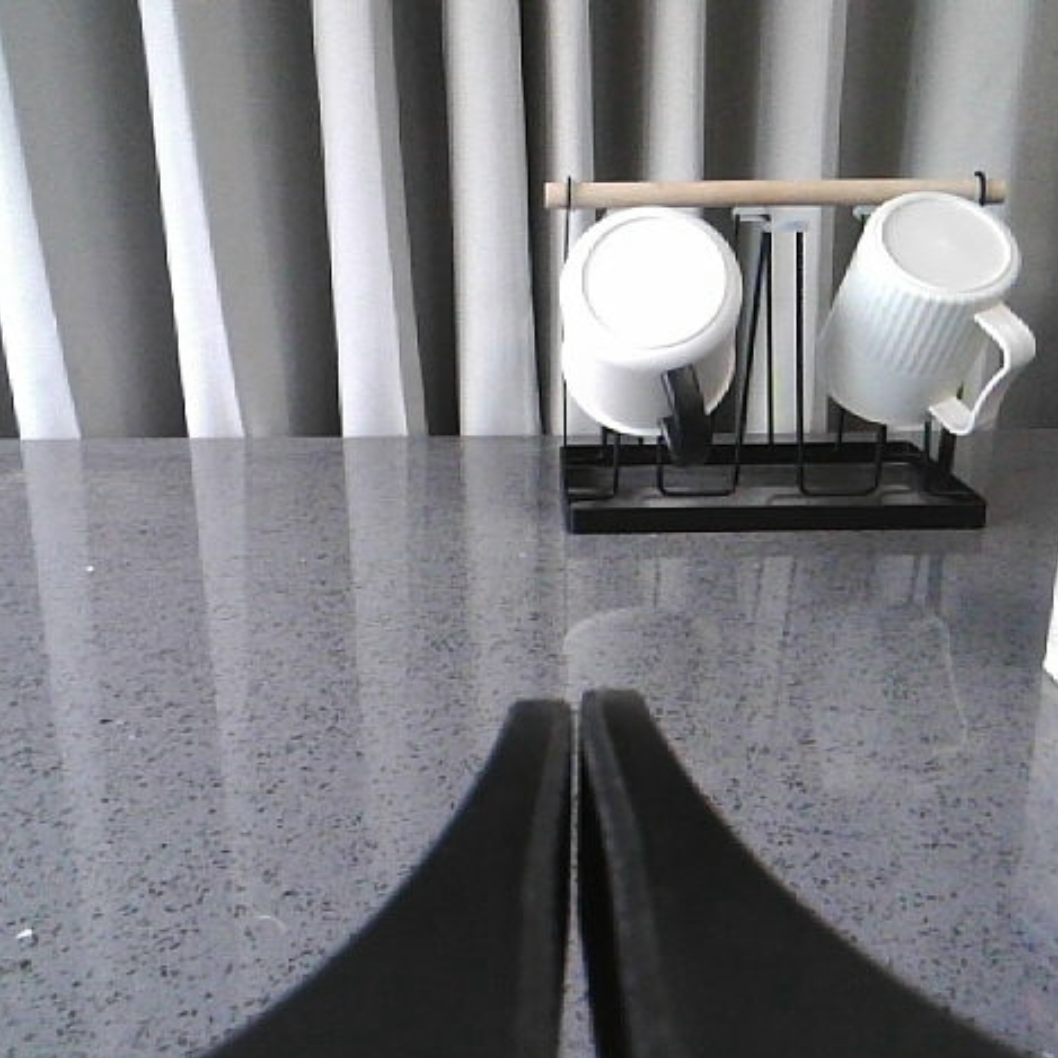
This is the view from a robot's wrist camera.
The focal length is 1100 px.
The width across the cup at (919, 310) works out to 9.6 cm.
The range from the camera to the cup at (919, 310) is 52.3 cm.
